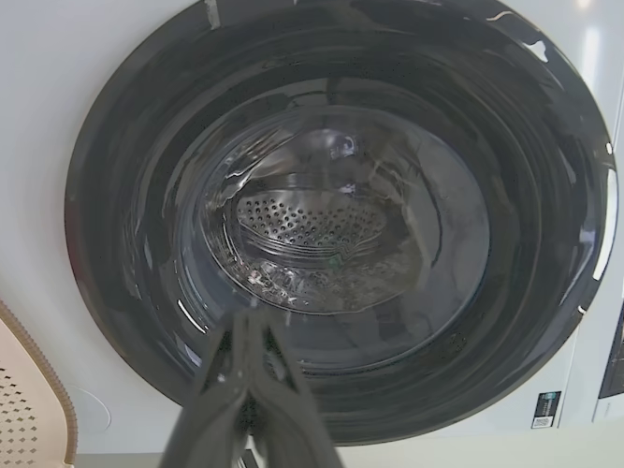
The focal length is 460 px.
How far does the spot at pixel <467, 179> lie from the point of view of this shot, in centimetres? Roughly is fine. 42 cm
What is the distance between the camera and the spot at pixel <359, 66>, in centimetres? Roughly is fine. 35 cm
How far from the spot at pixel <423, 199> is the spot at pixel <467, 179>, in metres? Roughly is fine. 0.05 m
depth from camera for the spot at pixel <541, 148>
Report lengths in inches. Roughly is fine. 15 in
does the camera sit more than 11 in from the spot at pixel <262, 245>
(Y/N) Y
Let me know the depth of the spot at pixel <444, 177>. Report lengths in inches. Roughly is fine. 17 in
